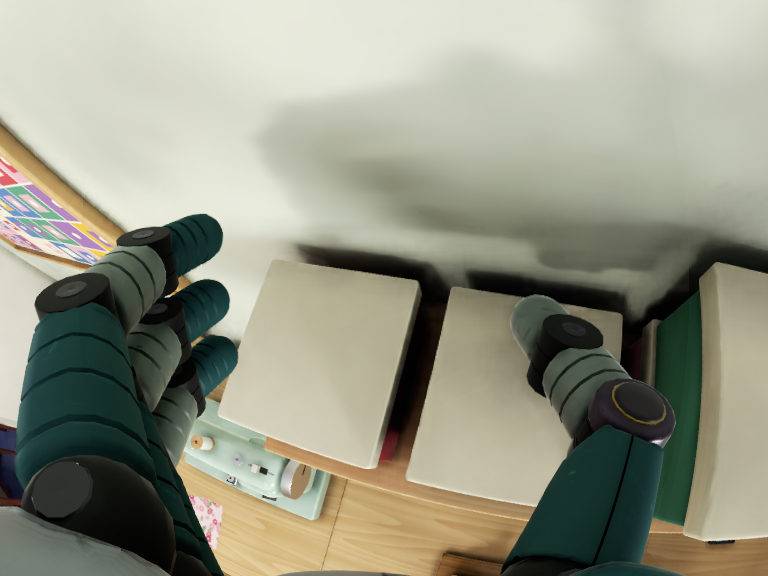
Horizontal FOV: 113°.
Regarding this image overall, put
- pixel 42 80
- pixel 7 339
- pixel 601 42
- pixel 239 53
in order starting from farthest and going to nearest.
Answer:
pixel 7 339 > pixel 42 80 > pixel 239 53 > pixel 601 42

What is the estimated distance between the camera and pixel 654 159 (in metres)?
0.139

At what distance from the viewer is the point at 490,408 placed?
0.232 metres

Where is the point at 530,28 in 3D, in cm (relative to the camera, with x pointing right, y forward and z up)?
(5.1, 10.8, 9.0)

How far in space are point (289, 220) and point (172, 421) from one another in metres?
0.183

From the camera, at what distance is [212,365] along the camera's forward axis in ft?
0.637

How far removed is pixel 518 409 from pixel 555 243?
4.21 inches

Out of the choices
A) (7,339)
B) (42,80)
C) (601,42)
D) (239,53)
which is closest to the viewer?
(601,42)

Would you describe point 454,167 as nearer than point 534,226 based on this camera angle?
Yes

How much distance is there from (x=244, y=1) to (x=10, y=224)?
955mm

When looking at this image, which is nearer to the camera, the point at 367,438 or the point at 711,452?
the point at 711,452

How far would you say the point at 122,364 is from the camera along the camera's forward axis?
8.1cm

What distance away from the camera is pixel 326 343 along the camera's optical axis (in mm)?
274

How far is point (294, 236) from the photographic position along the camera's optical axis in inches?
12.54

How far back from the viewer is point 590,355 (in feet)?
0.478

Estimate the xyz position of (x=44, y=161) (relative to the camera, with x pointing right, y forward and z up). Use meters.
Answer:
(-0.369, 0.293, 0.138)

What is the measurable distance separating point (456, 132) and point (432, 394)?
160 mm

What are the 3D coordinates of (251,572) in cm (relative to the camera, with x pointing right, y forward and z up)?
(-35.0, 79.4, -75.2)

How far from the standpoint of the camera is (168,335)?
0.151 m

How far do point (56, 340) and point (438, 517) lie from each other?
0.904 m

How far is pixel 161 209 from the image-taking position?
1.103 feet

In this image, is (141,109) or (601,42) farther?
(141,109)

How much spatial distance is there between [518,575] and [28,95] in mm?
404
